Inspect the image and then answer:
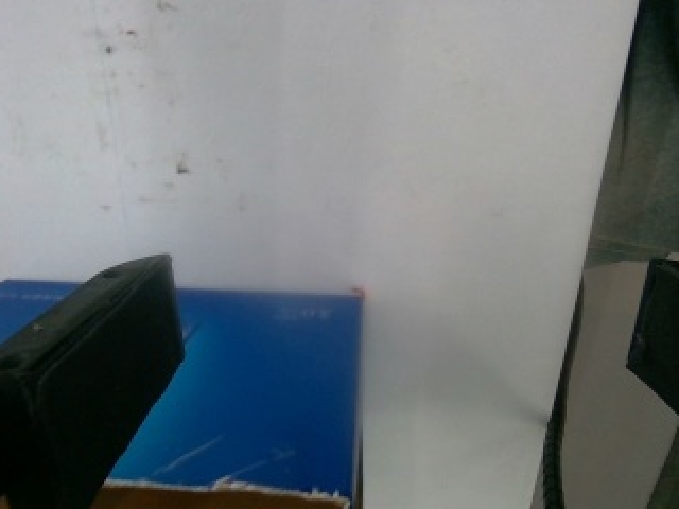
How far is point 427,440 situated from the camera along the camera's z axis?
0.346 metres

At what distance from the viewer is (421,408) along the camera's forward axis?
33.7 centimetres

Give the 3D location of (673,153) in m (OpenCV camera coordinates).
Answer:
(0.276, -0.083, 0.366)

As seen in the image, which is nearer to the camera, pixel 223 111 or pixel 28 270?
pixel 223 111

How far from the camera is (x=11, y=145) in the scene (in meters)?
0.291

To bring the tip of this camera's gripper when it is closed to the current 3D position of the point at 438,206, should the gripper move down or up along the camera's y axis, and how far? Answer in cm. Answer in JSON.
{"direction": "up", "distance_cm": 3.7}

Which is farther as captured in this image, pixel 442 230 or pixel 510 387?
pixel 510 387

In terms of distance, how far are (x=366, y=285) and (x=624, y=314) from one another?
924 mm

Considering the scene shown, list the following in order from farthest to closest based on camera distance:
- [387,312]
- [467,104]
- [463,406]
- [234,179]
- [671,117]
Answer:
[671,117] > [463,406] > [387,312] > [234,179] > [467,104]

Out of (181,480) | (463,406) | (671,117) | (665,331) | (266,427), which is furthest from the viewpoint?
(671,117)

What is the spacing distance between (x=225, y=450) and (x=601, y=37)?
283 mm

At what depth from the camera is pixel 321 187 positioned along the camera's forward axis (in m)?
0.287

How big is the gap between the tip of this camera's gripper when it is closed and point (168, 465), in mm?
119

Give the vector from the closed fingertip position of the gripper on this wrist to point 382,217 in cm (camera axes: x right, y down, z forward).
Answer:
(1.3, -3.1, 17.8)

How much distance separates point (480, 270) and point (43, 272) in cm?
29.4

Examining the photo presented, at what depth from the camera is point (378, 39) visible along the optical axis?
0.844ft

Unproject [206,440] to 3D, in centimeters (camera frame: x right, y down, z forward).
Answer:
(-5.2, 7.4, 18.4)

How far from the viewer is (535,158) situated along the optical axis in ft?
0.895

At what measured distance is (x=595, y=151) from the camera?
0.883 ft

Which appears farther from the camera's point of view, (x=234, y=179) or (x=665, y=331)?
(x=234, y=179)

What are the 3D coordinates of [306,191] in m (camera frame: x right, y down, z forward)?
(-0.020, -0.039, 0.289)

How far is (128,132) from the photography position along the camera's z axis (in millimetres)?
284

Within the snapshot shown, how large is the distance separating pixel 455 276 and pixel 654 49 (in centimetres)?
27.0

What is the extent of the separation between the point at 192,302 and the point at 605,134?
274 millimetres

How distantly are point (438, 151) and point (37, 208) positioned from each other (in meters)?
0.259

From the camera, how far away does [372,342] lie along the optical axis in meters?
0.321

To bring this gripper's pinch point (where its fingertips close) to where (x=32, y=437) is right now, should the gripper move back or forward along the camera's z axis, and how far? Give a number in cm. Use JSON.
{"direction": "back", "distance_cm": 5.2}
